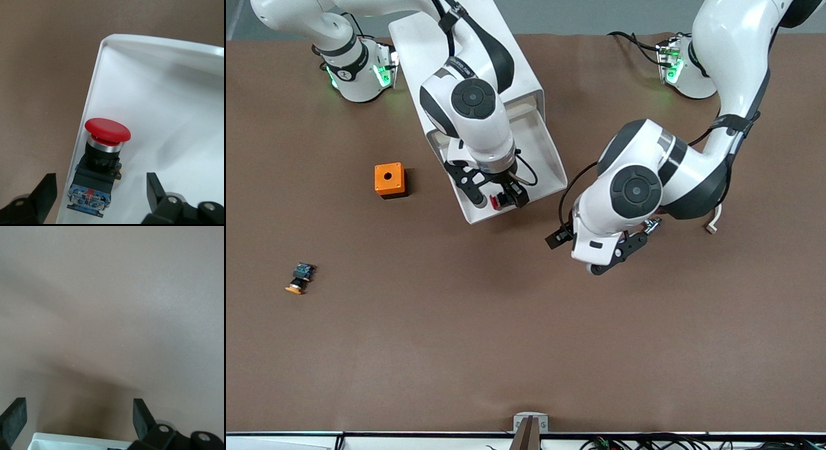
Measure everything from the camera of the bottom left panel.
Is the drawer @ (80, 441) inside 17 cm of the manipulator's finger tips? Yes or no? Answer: no
